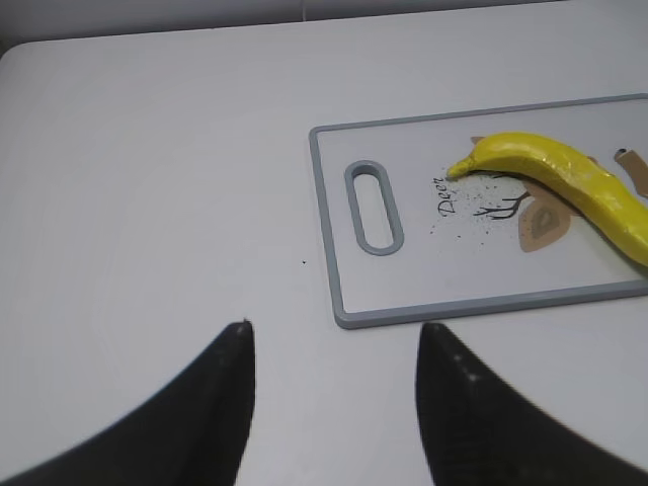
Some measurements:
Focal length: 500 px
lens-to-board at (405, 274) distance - 375 millimetres.
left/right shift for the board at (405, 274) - 57 millimetres to the right.
